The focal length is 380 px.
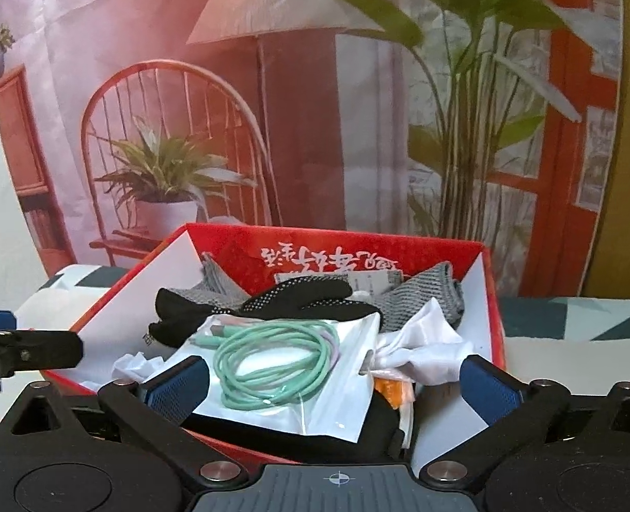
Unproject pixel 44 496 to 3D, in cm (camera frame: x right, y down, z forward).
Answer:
(-4.4, 3.7, 4.1)

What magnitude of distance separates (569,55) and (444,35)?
0.169 m

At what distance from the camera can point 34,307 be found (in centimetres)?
52.0

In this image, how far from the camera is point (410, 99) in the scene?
472mm

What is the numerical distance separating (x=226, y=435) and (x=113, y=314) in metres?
0.170

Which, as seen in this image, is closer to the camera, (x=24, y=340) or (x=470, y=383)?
(x=470, y=383)

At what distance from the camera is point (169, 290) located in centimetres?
33.5

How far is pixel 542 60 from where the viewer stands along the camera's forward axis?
0.386 metres

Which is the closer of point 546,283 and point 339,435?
point 339,435

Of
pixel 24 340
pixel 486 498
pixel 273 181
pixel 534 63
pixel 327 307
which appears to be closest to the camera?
pixel 486 498

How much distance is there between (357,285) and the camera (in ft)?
1.212

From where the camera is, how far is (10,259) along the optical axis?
3.107 ft

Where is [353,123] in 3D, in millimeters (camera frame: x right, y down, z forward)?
(51, -184, 513)

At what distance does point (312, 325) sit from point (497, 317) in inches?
5.05

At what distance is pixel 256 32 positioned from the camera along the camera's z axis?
0.472 meters

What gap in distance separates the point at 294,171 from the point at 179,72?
246 mm

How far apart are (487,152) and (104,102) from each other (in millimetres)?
642

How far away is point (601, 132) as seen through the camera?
40.0cm

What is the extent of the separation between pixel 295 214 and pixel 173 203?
0.231 metres

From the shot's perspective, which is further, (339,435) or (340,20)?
(340,20)

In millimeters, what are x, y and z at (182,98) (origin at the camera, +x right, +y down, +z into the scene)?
(-211, -249, 553)

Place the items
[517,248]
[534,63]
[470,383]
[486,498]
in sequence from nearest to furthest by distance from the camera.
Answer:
[486,498]
[470,383]
[534,63]
[517,248]

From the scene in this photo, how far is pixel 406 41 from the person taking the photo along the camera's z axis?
0.432 m
